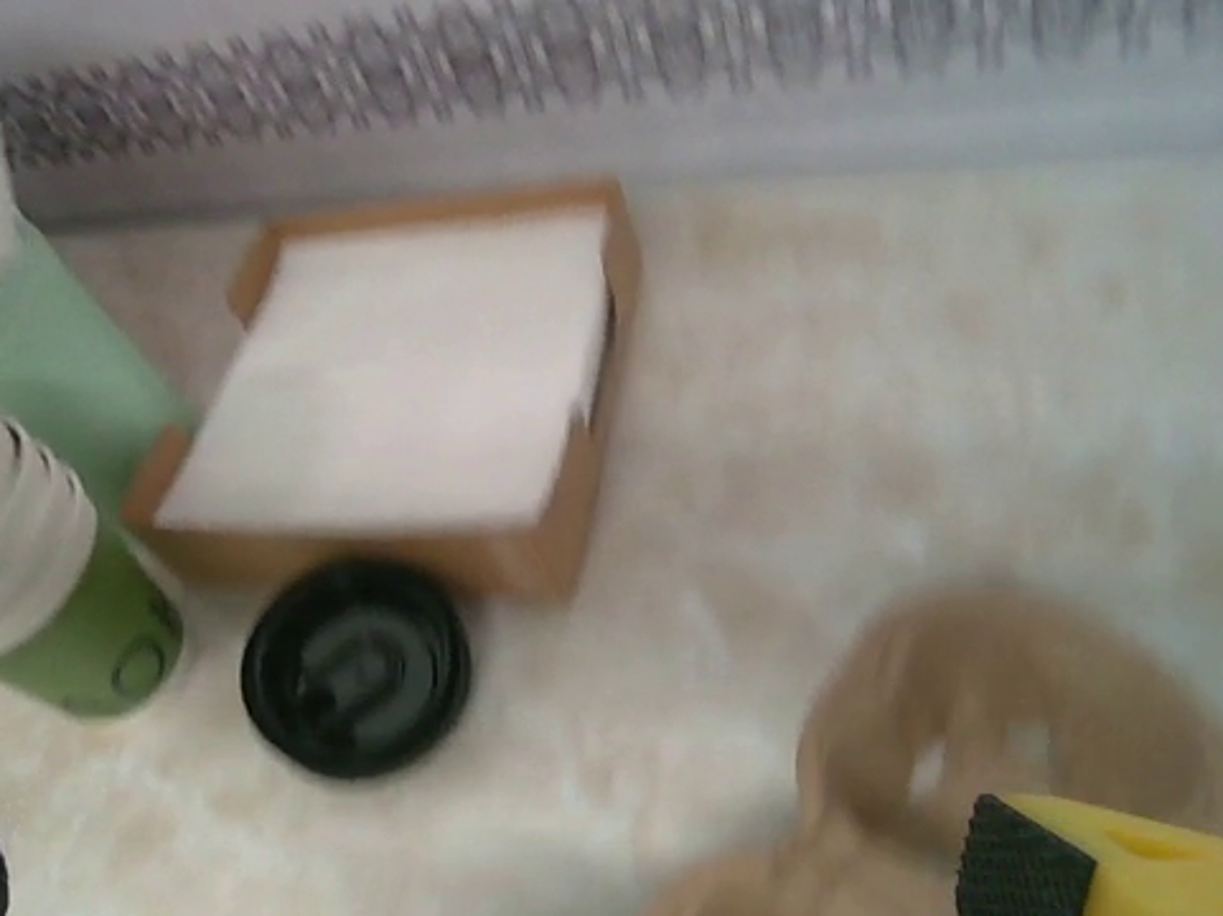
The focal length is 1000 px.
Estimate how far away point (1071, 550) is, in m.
0.36
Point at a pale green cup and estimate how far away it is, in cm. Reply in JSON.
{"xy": [39, 349], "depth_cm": 43.9}
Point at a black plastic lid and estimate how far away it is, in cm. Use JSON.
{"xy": [357, 667], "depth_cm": 40.8}
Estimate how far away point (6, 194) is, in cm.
42.3
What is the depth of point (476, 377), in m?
0.46
